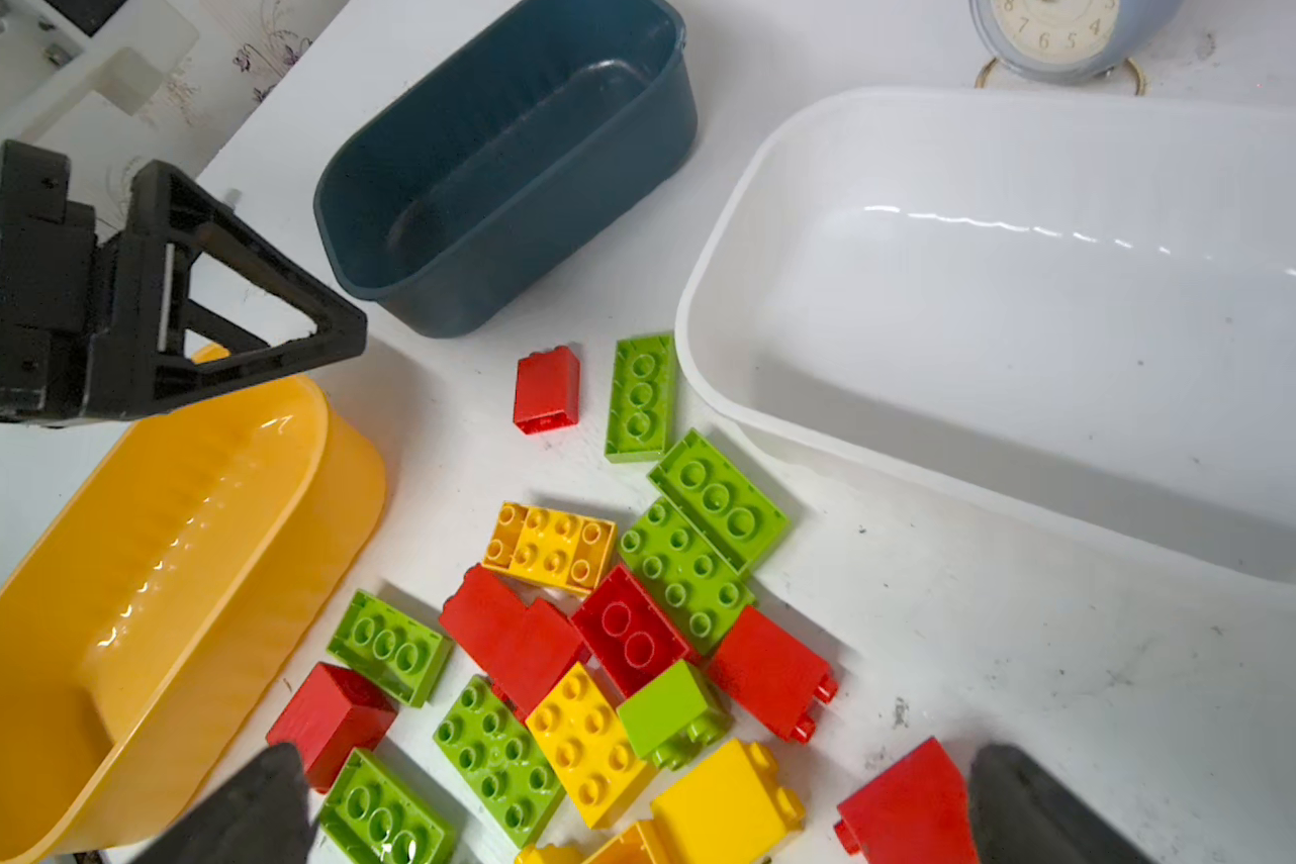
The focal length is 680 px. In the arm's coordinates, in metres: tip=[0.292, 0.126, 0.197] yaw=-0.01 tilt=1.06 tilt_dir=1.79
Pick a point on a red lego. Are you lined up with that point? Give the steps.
Red lego: at (906, 818)
Spot straight below the gripper: (817, 811)
Error right in the image ~ 0.031 m
Error up in the image ~ -0.003 m
Image right, in the arm's axes = (cos(yaw), sin(yaw)) = (cos(-0.01), sin(-0.01)) = (1.000, -0.010)
Image up, in the arm's axes = (-sin(yaw), cos(yaw)) = (0.010, 1.000)
Move = error right * image right + error up * image up = 0.031 * (1.000, -0.010) + (-0.003) * (0.010, 1.000) = (0.031, -0.003) m
New position = tip + move = (0.292, 0.126) + (0.031, -0.003) = (0.323, 0.123) m
Distance to move = sqrt(0.031**2 + (-0.003)**2) = 0.031 m
Lined up (within 0.02 m)? 0.031 >= 0.02, so no
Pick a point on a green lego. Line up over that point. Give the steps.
Green lego: at (488, 746)
Spot straight below the gripper: (817, 811)
Error right in the image ~ -0.135 m
Error up in the image ~ 0.025 m
Image right, in the arm's axes = (cos(yaw), sin(yaw)) = (cos(-0.01), sin(-0.01)) = (1.000, -0.010)
Image up, in the arm's axes = (-sin(yaw), cos(yaw)) = (0.010, 1.000)
Move = error right * image right + error up * image up = -0.135 * (1.000, -0.010) + 0.025 * (0.010, 1.000) = (-0.135, 0.026) m
New position = tip + move = (0.292, 0.126) + (-0.135, 0.026) = (0.157, 0.152) m
Distance to move = sqrt((-0.135)**2 + 0.026**2) = 0.137 m
Lined up before the move (within 0.02 m)? 0.137 >= 0.02, so no
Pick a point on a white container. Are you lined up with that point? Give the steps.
White container: at (1182, 329)
Spot straight below the gripper: (817, 811)
Error right in the image ~ 0.165 m
Error up in the image ~ 0.153 m
Image right, in the arm's axes = (cos(yaw), sin(yaw)) = (cos(-0.01), sin(-0.01)) = (1.000, -0.010)
Image up, in the arm's axes = (-sin(yaw), cos(yaw)) = (0.010, 1.000)
Move = error right * image right + error up * image up = 0.165 * (1.000, -0.010) + 0.153 * (0.010, 1.000) = (0.167, 0.151) m
New position = tip + move = (0.292, 0.126) + (0.167, 0.151) = (0.459, 0.277) m
Distance to move = sqrt(0.167**2 + 0.151**2) = 0.225 m
Lined up (within 0.02 m)? 0.225 >= 0.02, so no
